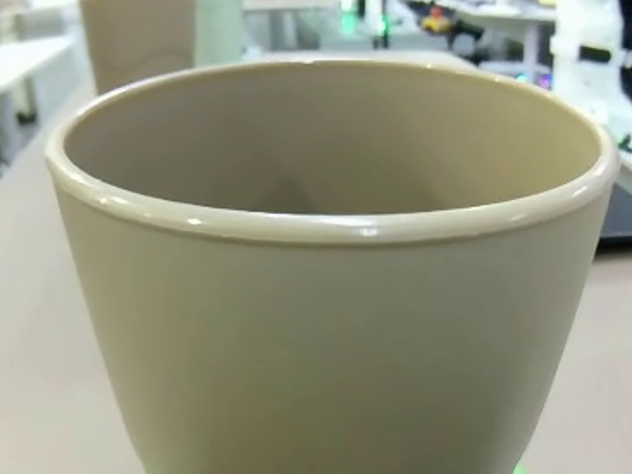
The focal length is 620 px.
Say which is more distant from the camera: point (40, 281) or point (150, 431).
point (40, 281)
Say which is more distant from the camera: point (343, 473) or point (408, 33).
point (408, 33)
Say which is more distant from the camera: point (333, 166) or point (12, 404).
point (12, 404)
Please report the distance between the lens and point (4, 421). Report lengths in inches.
9.8in
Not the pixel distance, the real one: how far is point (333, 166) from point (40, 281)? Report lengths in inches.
11.8in
